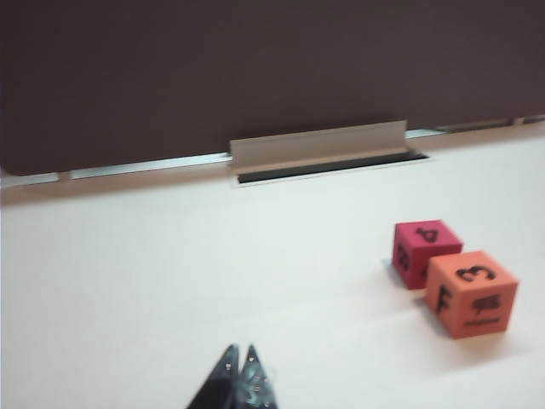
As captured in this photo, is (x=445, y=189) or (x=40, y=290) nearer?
(x=40, y=290)

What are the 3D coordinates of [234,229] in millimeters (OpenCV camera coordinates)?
(-62, 33, 528)

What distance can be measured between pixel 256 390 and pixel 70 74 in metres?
0.73

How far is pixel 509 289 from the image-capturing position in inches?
12.41

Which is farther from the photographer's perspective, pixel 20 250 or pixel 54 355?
pixel 20 250

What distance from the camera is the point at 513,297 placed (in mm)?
320

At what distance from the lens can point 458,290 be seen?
31.1cm

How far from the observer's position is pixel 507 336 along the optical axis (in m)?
0.33

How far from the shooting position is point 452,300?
32.2cm

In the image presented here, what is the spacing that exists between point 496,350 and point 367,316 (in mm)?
105

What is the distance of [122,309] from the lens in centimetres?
38.6

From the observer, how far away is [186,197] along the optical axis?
0.64m

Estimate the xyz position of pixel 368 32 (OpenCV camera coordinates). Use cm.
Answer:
(16.7, -32.5, 73.2)

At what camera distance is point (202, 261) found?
46.1 cm

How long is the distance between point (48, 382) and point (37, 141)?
537mm

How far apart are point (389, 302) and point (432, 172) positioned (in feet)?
1.25
